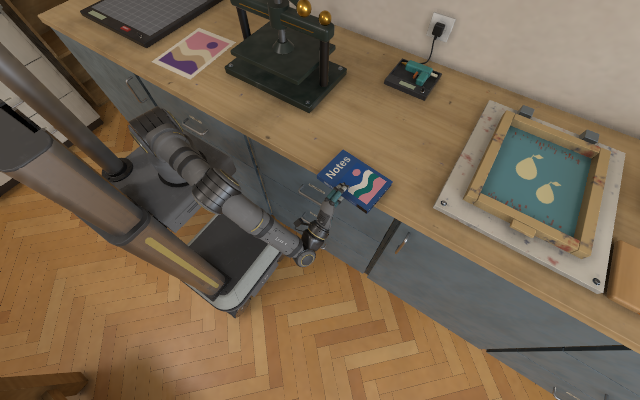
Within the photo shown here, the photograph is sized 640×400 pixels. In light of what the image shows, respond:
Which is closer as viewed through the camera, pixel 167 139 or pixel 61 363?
pixel 167 139

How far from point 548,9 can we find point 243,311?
5.587ft

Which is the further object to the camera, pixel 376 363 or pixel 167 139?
pixel 376 363

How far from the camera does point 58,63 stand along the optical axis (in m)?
1.892

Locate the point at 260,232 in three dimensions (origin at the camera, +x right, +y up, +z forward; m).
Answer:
(-0.147, -0.080, 0.686)

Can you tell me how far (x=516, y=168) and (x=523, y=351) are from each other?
0.722 metres

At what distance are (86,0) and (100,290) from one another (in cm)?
147.5

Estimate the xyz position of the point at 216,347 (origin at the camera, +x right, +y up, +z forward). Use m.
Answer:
(-0.518, -0.738, 1.395)

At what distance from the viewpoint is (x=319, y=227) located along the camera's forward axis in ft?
2.573

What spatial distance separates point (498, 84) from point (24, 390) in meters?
2.122

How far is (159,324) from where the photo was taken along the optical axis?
56.85 inches

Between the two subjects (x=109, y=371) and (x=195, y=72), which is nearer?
(x=195, y=72)

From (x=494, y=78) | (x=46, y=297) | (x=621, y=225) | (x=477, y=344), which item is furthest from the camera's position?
(x=46, y=297)

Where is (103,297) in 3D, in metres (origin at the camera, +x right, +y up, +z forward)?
(-1.171, -0.527, 1.507)

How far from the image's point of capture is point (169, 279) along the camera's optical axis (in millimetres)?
1555

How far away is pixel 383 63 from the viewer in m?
1.132

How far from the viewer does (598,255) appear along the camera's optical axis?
0.727 metres

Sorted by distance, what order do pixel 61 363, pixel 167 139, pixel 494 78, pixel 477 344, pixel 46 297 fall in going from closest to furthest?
1. pixel 167 139
2. pixel 494 78
3. pixel 477 344
4. pixel 61 363
5. pixel 46 297

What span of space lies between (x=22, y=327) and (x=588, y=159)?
2562mm

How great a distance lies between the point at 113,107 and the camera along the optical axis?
7.219ft

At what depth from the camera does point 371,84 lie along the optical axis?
1070mm

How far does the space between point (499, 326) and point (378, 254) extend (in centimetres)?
49.2

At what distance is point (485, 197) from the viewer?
0.775m
